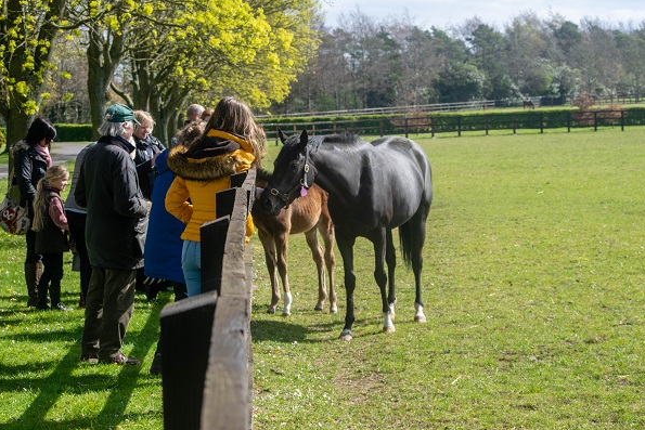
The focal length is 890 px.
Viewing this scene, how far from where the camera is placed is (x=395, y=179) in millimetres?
8890

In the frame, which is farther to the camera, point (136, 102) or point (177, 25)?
point (136, 102)

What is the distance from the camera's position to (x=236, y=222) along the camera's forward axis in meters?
3.93

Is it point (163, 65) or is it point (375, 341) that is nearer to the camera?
point (375, 341)

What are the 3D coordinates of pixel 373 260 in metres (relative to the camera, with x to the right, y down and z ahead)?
(0.72, 0.64, 12.58)

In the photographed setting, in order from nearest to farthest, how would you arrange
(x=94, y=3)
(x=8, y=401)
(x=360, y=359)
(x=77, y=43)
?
(x=8, y=401)
(x=360, y=359)
(x=94, y=3)
(x=77, y=43)

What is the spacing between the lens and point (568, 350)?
724cm

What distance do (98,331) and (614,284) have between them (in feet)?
19.5

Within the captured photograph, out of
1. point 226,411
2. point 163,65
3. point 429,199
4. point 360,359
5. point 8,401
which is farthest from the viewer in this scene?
point 163,65

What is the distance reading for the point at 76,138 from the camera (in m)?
59.0

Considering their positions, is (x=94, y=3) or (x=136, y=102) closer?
(x=94, y=3)

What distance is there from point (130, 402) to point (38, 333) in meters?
2.38

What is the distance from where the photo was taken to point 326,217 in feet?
32.5

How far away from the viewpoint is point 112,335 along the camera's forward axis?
6482 millimetres

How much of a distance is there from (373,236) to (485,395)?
2.74 meters

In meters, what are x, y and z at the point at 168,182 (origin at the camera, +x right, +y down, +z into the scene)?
(-1.13, -0.24, 6.58)

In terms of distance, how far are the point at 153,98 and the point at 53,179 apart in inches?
944

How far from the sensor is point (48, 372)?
638 centimetres

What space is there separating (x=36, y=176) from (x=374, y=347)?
156 inches

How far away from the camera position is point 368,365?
7.24 m

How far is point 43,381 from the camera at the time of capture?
20.0 feet

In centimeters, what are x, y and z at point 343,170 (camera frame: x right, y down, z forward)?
(19, -41, 821)

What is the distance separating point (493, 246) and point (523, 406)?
7.57m
